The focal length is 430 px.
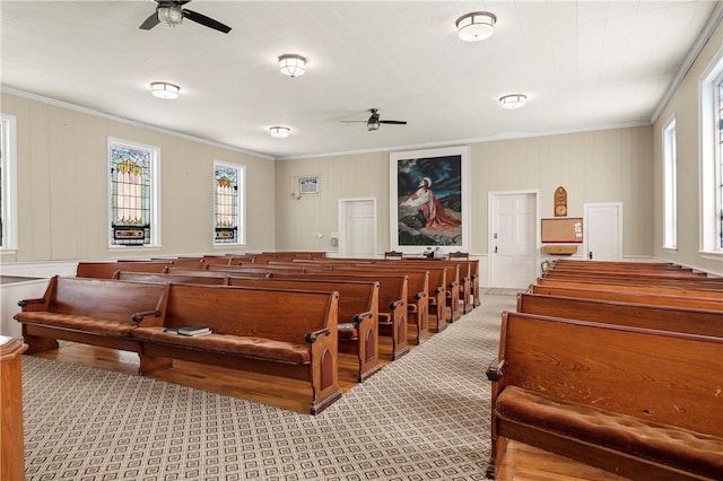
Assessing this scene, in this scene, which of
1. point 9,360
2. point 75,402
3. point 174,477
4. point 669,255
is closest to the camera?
point 9,360

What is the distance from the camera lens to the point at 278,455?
238 centimetres

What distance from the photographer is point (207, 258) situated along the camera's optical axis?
8258 mm

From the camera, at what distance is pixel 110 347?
3.89 metres

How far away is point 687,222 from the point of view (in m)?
5.62

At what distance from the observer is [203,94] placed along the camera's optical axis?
22.3ft

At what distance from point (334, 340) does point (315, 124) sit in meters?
6.37

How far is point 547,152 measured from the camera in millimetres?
9312

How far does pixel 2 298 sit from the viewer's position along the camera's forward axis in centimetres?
468

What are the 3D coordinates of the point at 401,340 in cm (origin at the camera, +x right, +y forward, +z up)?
(41, 438, -103)

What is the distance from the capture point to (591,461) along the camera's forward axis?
5.94 ft

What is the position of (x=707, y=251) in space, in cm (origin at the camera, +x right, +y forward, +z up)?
(394, 484, -12)

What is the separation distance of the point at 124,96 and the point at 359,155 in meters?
5.80

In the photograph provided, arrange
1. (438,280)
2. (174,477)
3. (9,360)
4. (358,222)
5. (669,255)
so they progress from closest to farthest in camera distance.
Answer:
1. (9,360)
2. (174,477)
3. (438,280)
4. (669,255)
5. (358,222)

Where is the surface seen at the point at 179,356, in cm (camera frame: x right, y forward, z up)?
(-151, 352, -96)

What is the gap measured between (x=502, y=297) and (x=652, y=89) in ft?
14.1

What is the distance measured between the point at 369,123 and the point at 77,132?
5063 millimetres

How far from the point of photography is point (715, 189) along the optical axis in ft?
16.1

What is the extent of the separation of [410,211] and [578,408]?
864cm

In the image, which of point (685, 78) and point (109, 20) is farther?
point (685, 78)

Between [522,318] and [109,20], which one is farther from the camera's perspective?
[109,20]

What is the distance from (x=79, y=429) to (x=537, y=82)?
6.76m

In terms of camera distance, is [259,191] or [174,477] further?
[259,191]
